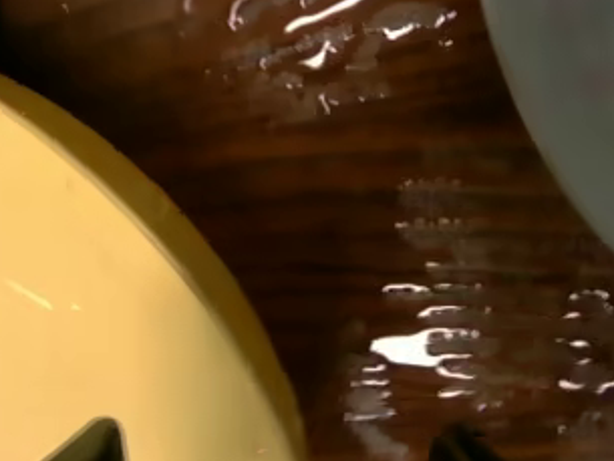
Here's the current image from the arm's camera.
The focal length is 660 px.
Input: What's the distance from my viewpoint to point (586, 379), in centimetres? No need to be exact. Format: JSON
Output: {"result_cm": 15}
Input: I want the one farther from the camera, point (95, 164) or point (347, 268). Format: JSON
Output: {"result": "point (347, 268)"}
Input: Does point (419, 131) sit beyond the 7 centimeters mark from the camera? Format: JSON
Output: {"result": true}
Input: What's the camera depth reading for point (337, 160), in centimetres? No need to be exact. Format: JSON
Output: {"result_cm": 14}
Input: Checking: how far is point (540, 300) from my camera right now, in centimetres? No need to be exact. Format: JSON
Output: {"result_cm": 14}
